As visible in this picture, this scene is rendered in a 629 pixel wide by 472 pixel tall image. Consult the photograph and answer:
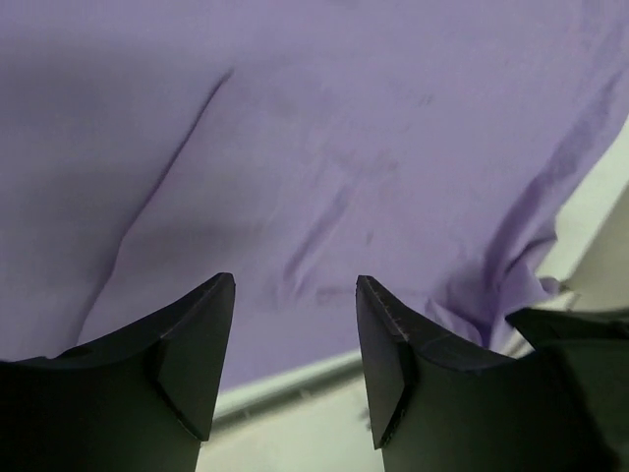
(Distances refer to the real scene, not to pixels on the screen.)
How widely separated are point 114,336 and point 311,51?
0.161 m

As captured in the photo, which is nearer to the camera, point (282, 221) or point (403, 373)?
point (403, 373)

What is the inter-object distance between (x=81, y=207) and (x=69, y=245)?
0.066 ft

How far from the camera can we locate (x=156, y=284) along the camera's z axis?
0.214 meters

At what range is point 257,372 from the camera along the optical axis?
0.306m

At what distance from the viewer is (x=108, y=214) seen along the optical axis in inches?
7.09

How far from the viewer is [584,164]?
413 millimetres

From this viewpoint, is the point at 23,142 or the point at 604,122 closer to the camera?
the point at 23,142

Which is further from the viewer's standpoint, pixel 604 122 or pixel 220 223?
pixel 604 122

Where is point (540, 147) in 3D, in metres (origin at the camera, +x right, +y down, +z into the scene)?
(0.212, -0.084, 0.348)

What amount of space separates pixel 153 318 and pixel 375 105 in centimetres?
18.1

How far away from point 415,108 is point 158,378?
224 millimetres

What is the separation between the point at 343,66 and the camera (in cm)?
20.3

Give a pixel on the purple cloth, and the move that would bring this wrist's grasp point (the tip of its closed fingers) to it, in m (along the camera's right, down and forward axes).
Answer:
[344, 138], offset (0.027, -0.077, 0.079)

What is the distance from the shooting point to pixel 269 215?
230mm

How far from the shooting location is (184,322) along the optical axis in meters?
0.096

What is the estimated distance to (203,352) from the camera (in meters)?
0.109

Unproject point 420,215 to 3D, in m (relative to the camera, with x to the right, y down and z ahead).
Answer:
(0.090, -0.019, 0.308)
